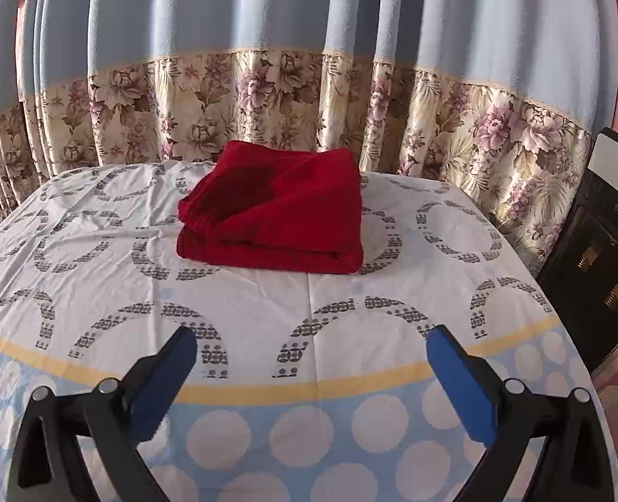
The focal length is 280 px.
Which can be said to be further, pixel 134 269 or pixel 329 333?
pixel 134 269

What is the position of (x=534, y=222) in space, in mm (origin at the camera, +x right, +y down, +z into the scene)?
(635, -76, 601)

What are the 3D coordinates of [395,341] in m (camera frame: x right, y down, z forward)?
(0.088, 0.092, 0.267)

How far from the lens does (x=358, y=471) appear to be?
16.6cm

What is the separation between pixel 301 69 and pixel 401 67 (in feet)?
0.946

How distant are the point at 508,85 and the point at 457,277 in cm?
57.7

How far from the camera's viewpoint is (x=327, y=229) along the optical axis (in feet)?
1.072

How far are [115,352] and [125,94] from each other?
0.772m

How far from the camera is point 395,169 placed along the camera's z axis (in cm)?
81.0

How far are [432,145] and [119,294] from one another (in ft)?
2.762

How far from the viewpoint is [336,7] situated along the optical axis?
0.501 metres

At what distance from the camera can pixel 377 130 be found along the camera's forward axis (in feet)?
2.342

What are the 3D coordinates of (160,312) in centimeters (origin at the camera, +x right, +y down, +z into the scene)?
(-16.0, 6.7, 26.9)

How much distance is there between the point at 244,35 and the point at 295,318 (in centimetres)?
68.8

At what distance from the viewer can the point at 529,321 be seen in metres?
0.287

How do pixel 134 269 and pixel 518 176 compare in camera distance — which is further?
pixel 518 176

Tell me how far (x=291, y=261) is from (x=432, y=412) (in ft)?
0.737

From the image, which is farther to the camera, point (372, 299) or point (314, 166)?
point (314, 166)

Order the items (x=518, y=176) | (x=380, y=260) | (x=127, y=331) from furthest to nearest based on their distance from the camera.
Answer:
(x=518, y=176)
(x=380, y=260)
(x=127, y=331)

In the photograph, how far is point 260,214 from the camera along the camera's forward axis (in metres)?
0.321

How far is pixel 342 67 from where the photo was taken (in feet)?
1.944

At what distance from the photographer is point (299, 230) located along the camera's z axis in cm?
32.3

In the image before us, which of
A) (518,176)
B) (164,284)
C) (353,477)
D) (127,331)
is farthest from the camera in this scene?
(518,176)
